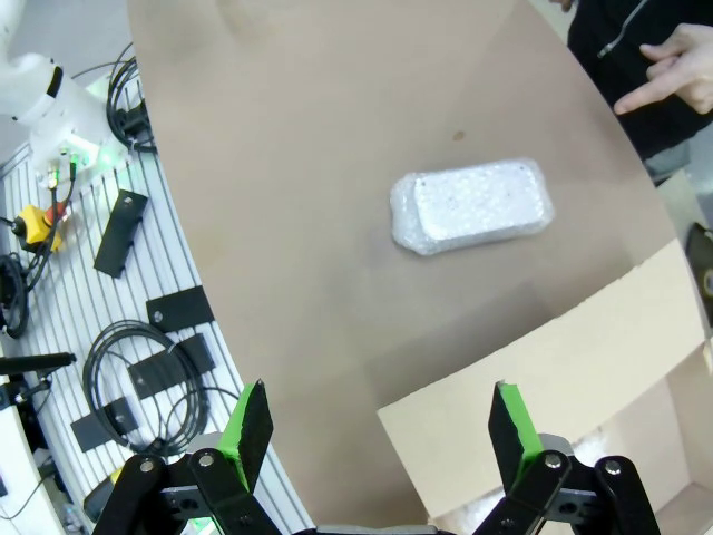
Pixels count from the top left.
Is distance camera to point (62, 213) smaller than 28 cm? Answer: No
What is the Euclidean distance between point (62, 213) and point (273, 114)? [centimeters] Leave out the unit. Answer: 45.9
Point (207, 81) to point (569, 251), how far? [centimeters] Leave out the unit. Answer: 52.8
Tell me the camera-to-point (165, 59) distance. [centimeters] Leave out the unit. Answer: 50.5
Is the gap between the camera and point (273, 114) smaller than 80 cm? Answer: Yes
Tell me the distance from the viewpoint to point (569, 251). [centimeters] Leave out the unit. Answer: 44.1
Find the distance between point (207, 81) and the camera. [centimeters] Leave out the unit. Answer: 49.4
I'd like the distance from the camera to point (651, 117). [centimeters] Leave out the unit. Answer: 49.5
